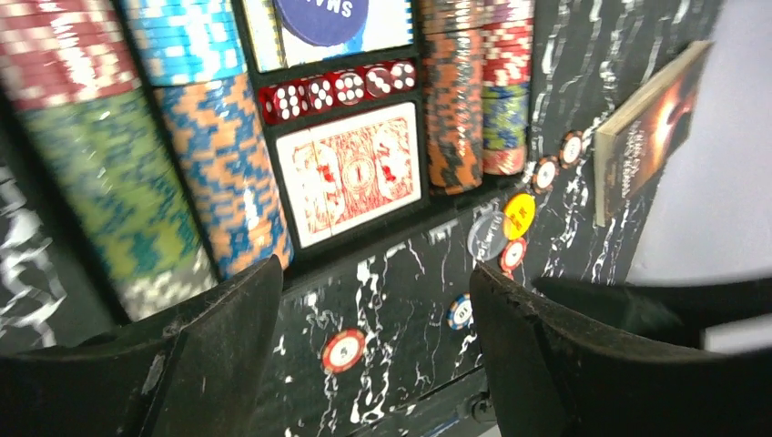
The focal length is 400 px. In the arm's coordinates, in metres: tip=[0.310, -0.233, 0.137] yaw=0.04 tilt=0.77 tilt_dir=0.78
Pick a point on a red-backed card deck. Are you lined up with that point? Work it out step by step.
Red-backed card deck: pixel (350, 158)
Going straight down, the gripper lands at: (282, 206)
Gap right in the picture ≈ 0.043 m
Gap up in the picture ≈ 0.020 m
Picture right, in the arm's axes = (cos(yaw), sin(yaw)) = (cos(0.04), sin(0.04)) = (0.999, 0.040)
Picture up, in the arm's axes = (-sin(yaw), cos(yaw)) = (-0.040, 0.999)
Move = gap right × picture right + gap up × picture up = 0.043 × (0.999, 0.040) + 0.020 × (-0.040, 0.999) = (0.042, 0.022) m
Goal = tip + move = (0.310, -0.233) + (0.042, 0.022) = (0.352, -0.211) m
Length of the move = √(0.042² + 0.022²) = 0.047 m
Lined up (within 0.02 m)? 0.047 ≥ 0.02, so no
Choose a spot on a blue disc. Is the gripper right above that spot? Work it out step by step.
Blue disc: pixel (325, 23)
Going straight down, the gripper lands at: (282, 206)
Gap right in the picture ≈ 0.023 m
Gap up in the picture ≈ 0.089 m
Picture right, in the arm's axes = (cos(yaw), sin(yaw)) = (cos(0.04), sin(0.04)) = (0.999, 0.040)
Picture up, in the arm's axes = (-sin(yaw), cos(yaw)) = (-0.040, 0.999)
Move = gap right × picture right + gap up × picture up = 0.023 × (0.999, 0.040) + 0.089 × (-0.040, 0.999) = (0.019, 0.090) m
Goal = tip + move = (0.310, -0.233) + (0.019, 0.090) = (0.329, -0.143) m
Length of the move = √(0.019² + 0.090²) = 0.092 m
Lined up (within 0.02 m)? 0.092 ≥ 0.02, so no
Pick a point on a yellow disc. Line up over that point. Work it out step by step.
Yellow disc: pixel (521, 207)
Going straight down, the gripper lands at: (282, 206)
Gap right in the picture ≈ 0.254 m
Gap up in the picture ≈ -0.061 m
Picture right, in the arm's axes = (cos(yaw), sin(yaw)) = (cos(0.04), sin(0.04)) = (0.999, 0.040)
Picture up, in the arm's axes = (-sin(yaw), cos(yaw)) = (-0.040, 0.999)
Move = gap right × picture right + gap up × picture up = 0.254 × (0.999, 0.040) + (-0.061) × (-0.040, 0.999) = (0.256, -0.051) m
Goal = tip + move = (0.310, -0.233) + (0.256, -0.051) = (0.566, -0.284) m
Length of the move = √(0.256² + (-0.051)²) = 0.261 m
Already lined up (within 0.02 m)? 0.261 ≥ 0.02, so no
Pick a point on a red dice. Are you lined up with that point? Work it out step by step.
Red dice: pixel (347, 81)
Going straight down, the gripper lands at: (282, 206)
Gap right in the picture ≈ 0.041 m
Gap up in the picture ≈ 0.062 m
Picture right, in the arm's axes = (cos(yaw), sin(yaw)) = (cos(0.04), sin(0.04)) = (0.999, 0.040)
Picture up, in the arm's axes = (-sin(yaw), cos(yaw)) = (-0.040, 0.999)
Move = gap right × picture right + gap up × picture up = 0.041 × (0.999, 0.040) + 0.062 × (-0.040, 0.999) = (0.038, 0.064) m
Goal = tip + move = (0.310, -0.233) + (0.038, 0.064) = (0.348, -0.169) m
Length of the move = √(0.038² + 0.064²) = 0.074 m
Lined up (within 0.02 m)? 0.074 ≥ 0.02, so no
